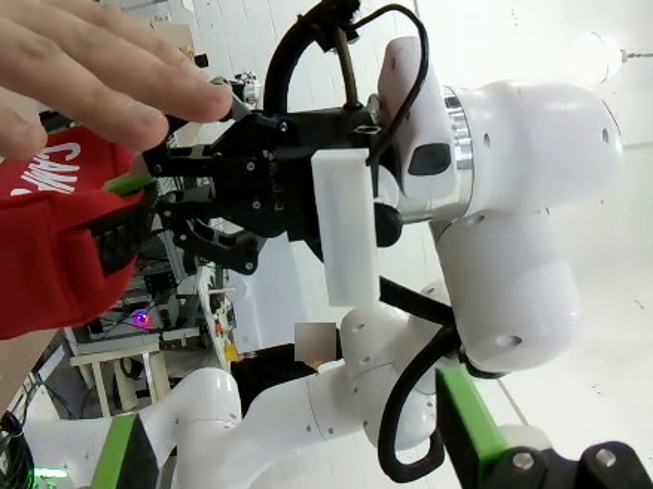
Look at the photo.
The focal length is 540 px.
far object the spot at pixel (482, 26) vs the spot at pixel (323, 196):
spot at pixel (482, 26)
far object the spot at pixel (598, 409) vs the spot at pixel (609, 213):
spot at pixel (609, 213)
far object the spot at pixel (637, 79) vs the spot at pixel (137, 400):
spot at pixel (637, 79)
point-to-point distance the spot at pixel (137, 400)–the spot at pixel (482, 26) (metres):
3.66
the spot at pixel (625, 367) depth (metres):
3.43
